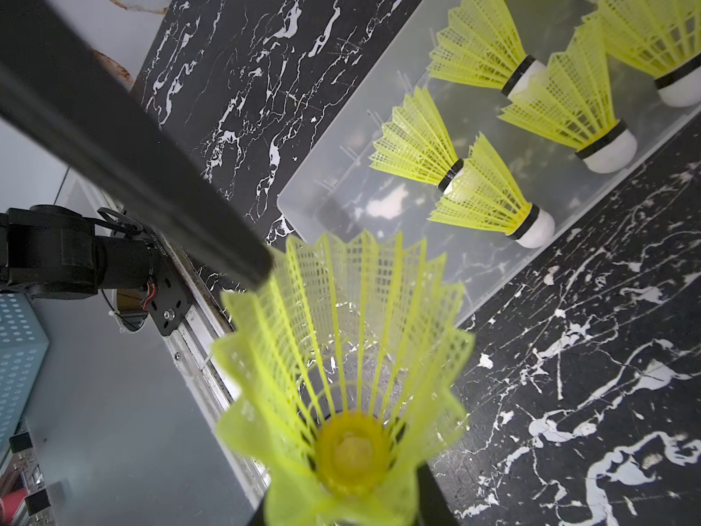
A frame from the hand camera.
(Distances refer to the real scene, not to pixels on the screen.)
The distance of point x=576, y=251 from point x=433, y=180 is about 111 mm.
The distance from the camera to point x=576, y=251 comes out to 207 mm.
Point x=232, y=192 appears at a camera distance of 366 mm.
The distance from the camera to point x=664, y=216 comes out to 187 mm.
